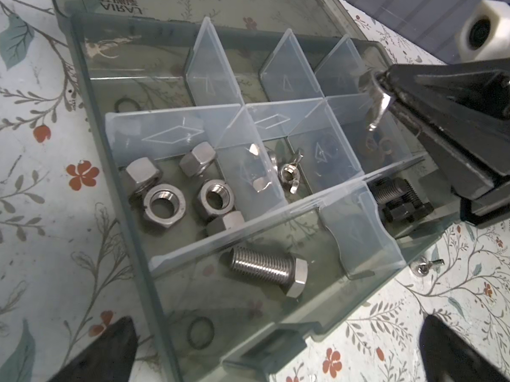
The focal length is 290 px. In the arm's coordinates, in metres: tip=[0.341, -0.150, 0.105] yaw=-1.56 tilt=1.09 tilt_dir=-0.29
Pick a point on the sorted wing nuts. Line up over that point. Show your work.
Sorted wing nuts: at (289, 175)
Where the gripper would land: (199, 339)
Offset right in the image ~ 0.060 m
Offset up in the image ~ 0.114 m
Image right, in the arm's axes = (cos(yaw), sin(yaw)) = (cos(-1.56), sin(-1.56)) = (0.011, -1.000)
Image up, in the arm's axes = (-sin(yaw), cos(yaw)) = (1.000, 0.011)
Move = offset right * image right + offset up * image up = 0.060 * (0.011, -1.000) + 0.114 * (1.000, 0.011) = (0.115, -0.059) m
New position = tip + move = (0.341, -0.150) + (0.115, -0.059) = (0.456, -0.209) m
Length of the move = sqrt(0.115**2 + (-0.059)**2) = 0.129 m
Lined up already (within 0.02 m)? 0.129 >= 0.02, so no
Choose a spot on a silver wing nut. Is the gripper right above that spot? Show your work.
Silver wing nut: at (384, 99)
Where the gripper would land: (199, 339)
Offset right in the image ~ 0.054 m
Offset up in the image ~ 0.104 m
Image right, in the arm's axes = (cos(yaw), sin(yaw)) = (cos(-1.56), sin(-1.56)) = (0.011, -1.000)
Image up, in the arm's axes = (-sin(yaw), cos(yaw)) = (1.000, 0.011)
Move = offset right * image right + offset up * image up = 0.054 * (0.011, -1.000) + 0.104 * (1.000, 0.011) = (0.105, -0.053) m
New position = tip + move = (0.341, -0.150) + (0.105, -0.053) = (0.446, -0.203) m
Length of the move = sqrt(0.105**2 + (-0.053)**2) = 0.118 m
Lined up (within 0.02 m)? 0.118 >= 0.02, so no
